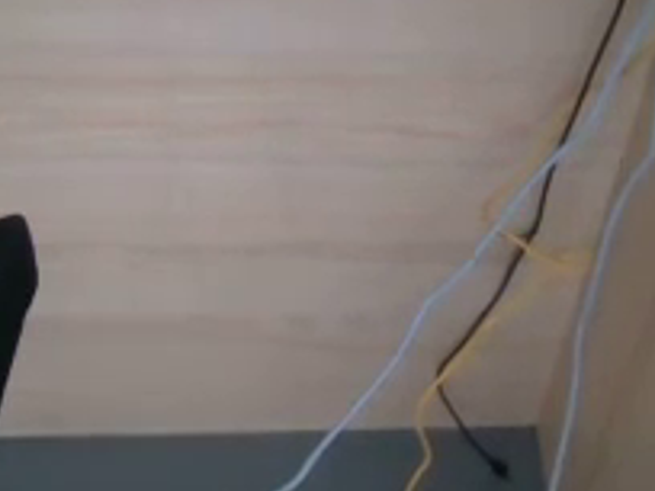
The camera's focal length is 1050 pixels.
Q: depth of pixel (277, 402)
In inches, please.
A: 48.7 in
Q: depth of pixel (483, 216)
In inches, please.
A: 40.9 in
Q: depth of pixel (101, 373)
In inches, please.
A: 47.0 in
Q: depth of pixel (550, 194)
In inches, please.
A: 39.6 in
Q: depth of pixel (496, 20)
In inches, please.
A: 34.6 in
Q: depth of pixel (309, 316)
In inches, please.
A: 44.7 in
